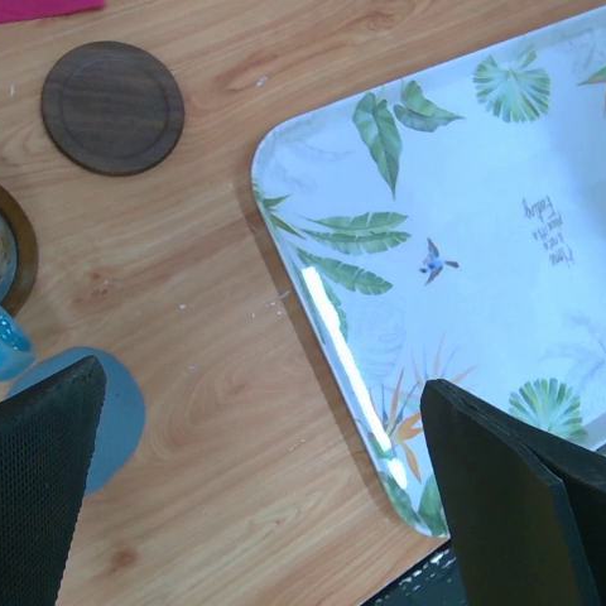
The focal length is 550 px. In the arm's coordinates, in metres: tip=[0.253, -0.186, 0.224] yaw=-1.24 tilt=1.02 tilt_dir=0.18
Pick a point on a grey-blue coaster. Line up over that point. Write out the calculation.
Grey-blue coaster: at (123, 419)
Spot straight below the gripper: (189, 376)
Offset right in the picture ≈ -0.040 m
Offset up in the picture ≈ -0.028 m
Picture right, in the arm's axes = (cos(yaw), sin(yaw)) = (cos(-1.24), sin(-1.24)) = (0.325, -0.946)
Picture up, in the arm's axes = (-sin(yaw), cos(yaw)) = (0.946, 0.325)
Move = offset right × picture right + offset up × picture up = -0.040 × (0.325, -0.946) + (-0.028) × (0.946, 0.325) = (-0.039, 0.029) m
Target = tip + move = (0.253, -0.186) + (-0.039, 0.029) = (0.214, -0.157) m
Length of the move = √((-0.039)² + 0.029²) = 0.049 m
Lined up before the move (within 0.02 m)? 0.049 ≥ 0.02, so no
